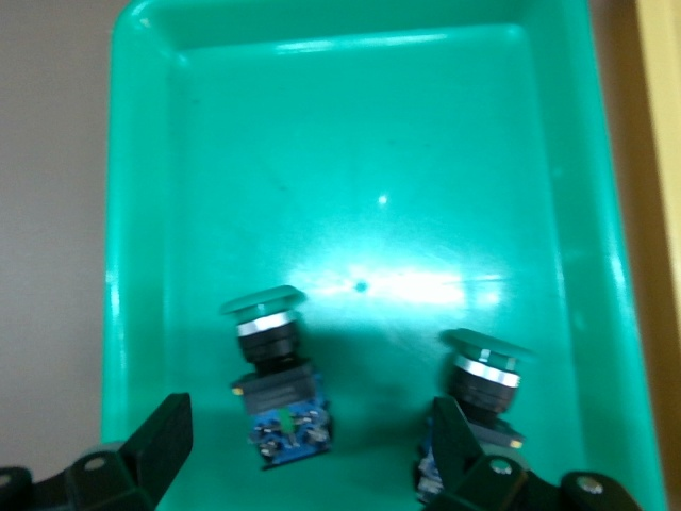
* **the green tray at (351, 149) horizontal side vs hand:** Right
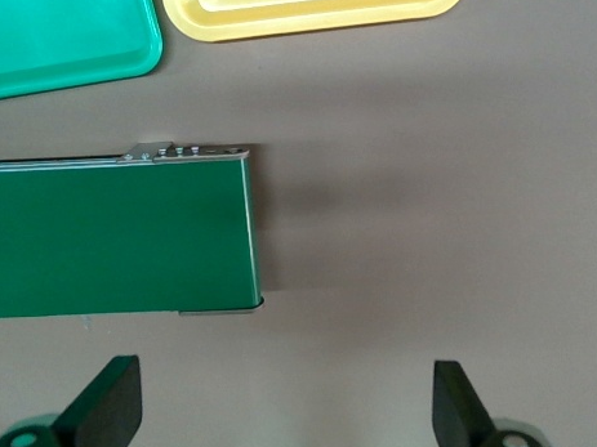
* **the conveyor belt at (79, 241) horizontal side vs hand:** Left
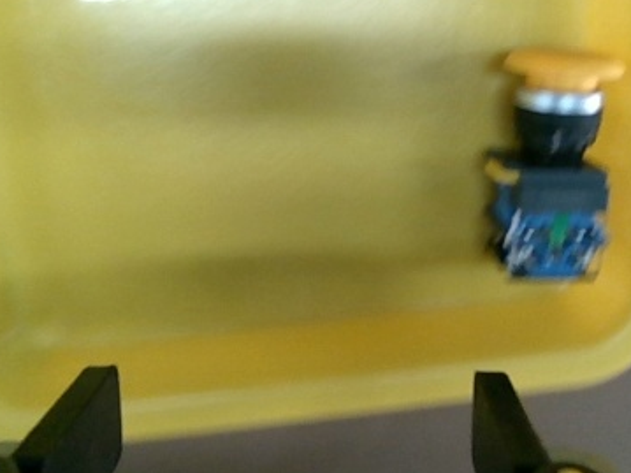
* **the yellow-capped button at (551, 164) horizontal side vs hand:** Right
